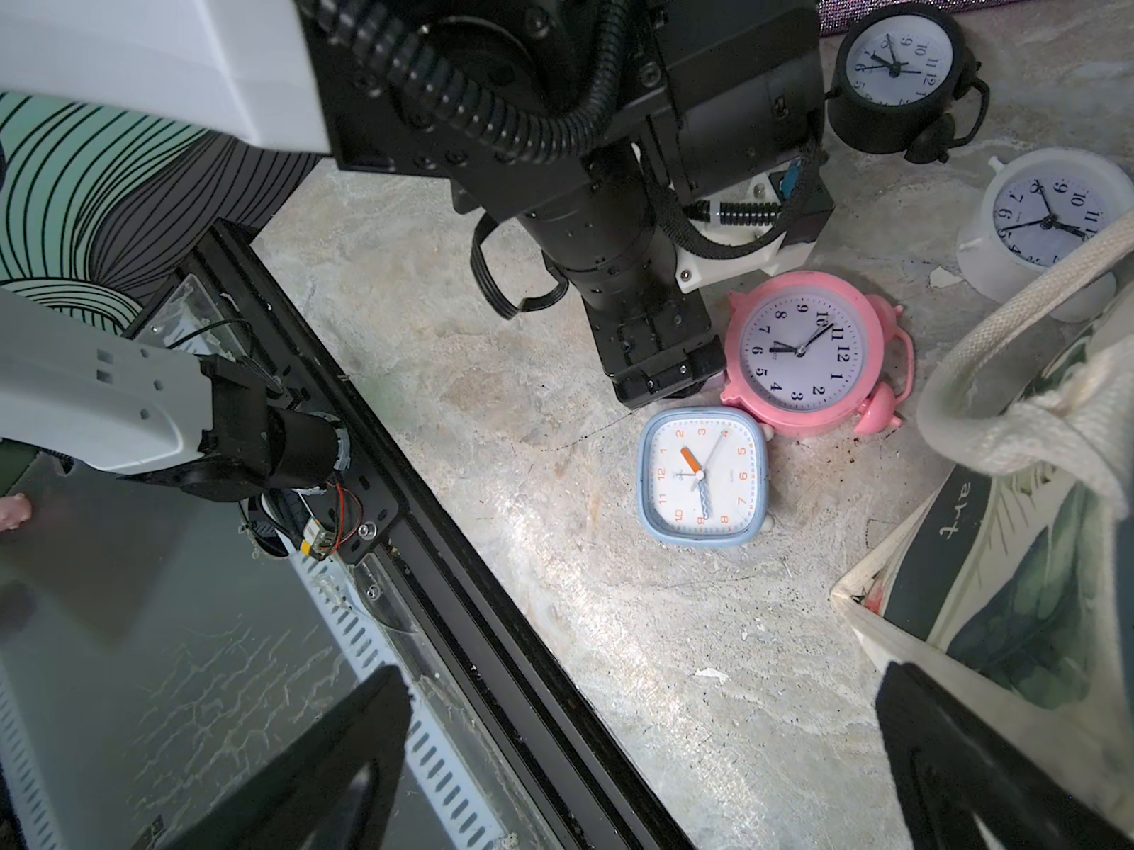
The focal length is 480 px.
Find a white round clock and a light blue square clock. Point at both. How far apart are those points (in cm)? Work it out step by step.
White round clock: pixel (1060, 193), depth ≈ 31.3 cm
Light blue square clock: pixel (702, 450), depth ≈ 34.9 cm
Difference in the image plane ≈ 28.0 cm
Depth difference = 34.9 - 31.3 = 3.6 cm
Straight-line distance = √(difference in the image plane² + depth difference²) = √(28.0² + 3.6²) = 28.2 cm
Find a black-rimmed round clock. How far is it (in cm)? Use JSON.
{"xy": [909, 66], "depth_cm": 35.0}
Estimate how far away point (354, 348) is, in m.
0.469
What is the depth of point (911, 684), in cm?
8.8
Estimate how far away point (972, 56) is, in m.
0.360
